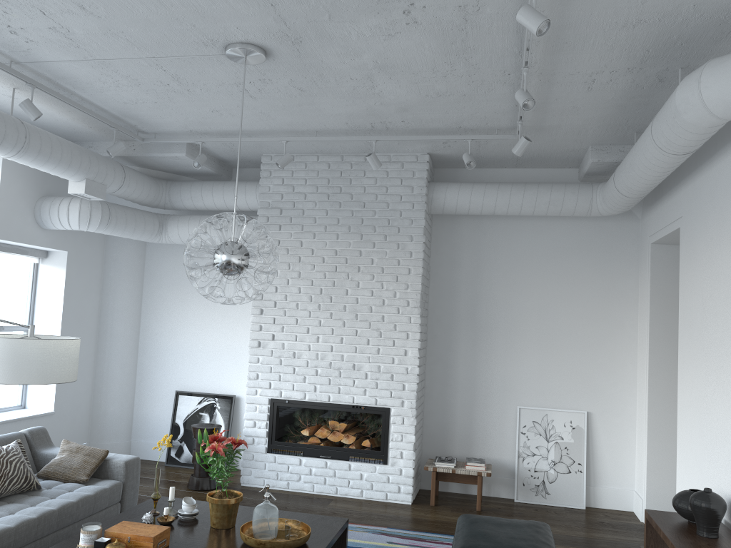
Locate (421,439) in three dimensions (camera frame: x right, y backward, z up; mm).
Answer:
(548, -6187, -1615)

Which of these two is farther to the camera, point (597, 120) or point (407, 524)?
point (407, 524)

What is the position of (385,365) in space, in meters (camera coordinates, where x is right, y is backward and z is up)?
(0.18, -5.85, -0.85)

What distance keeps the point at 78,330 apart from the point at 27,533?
3.21m

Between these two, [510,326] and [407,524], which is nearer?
[407,524]

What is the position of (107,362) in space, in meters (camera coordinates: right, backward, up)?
(-2.77, -6.79, -0.95)

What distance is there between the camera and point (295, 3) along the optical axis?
3248mm

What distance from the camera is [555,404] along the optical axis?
607 centimetres

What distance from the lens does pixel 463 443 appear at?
20.4ft

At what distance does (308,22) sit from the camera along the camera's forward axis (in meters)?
3.44

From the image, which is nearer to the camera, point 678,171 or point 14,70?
point 14,70

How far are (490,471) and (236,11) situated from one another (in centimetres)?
433

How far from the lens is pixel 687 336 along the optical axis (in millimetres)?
4408

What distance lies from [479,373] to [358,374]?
1.24 metres

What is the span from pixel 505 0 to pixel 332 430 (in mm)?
4082

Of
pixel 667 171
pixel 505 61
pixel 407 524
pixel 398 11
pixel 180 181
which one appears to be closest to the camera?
pixel 398 11

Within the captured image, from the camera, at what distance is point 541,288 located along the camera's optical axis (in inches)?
243

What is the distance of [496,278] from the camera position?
20.6 ft

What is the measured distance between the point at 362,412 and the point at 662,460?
265 cm

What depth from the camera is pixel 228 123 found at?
17.5 ft

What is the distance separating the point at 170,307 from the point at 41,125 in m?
2.26

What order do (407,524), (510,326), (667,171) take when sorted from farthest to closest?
(510,326) > (407,524) > (667,171)

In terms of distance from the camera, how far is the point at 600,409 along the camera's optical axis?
598 cm
